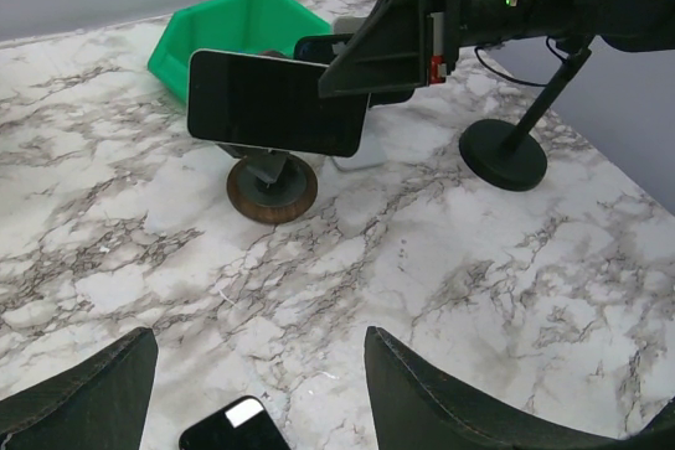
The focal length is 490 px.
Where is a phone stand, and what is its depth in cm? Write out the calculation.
Position in the image: (271, 185)
Edges: (227, 182), (317, 192)
Span in pixels = √((317 - 227)² + (192 - 182)²) = 91 px
Real span ≈ 9.3 cm
Depth = focal length × real span / span in pixels = 490 × 9.3 / 91 = 50.1 cm
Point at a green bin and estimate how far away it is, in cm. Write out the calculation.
Position in the image: (251, 20)
Edges: (150, 70), (300, 3)
Span in pixels = √((300 - 150)² + (70 - 3)²) = 164 px
Real span ≈ 19.2 cm
Depth = focal length × real span / span in pixels = 490 × 19.2 / 164 = 57.4 cm
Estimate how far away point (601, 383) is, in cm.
46.6
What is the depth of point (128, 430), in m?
0.122
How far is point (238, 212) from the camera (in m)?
0.490
